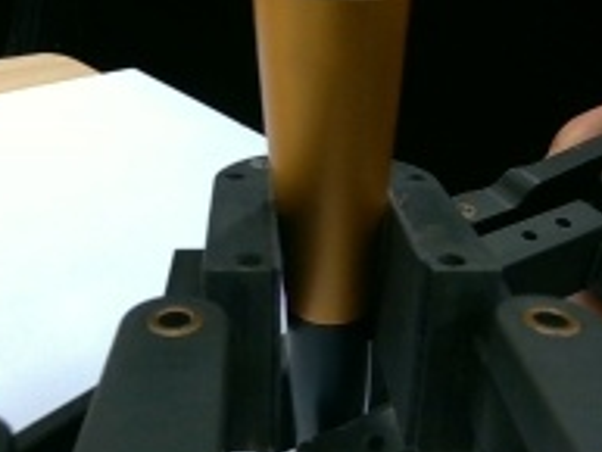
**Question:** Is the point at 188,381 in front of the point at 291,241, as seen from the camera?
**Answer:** Yes.

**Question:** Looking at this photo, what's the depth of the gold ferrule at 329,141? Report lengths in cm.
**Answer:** ~8 cm.

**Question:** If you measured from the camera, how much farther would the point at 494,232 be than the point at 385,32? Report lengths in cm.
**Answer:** ~9 cm.

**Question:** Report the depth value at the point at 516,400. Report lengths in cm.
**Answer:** ~7 cm.

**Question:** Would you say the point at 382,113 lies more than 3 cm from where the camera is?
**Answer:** Yes.

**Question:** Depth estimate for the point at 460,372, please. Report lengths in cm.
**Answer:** ~8 cm.

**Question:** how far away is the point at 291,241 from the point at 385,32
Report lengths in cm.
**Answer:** ~3 cm.

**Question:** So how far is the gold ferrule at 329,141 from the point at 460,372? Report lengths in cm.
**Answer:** ~3 cm.

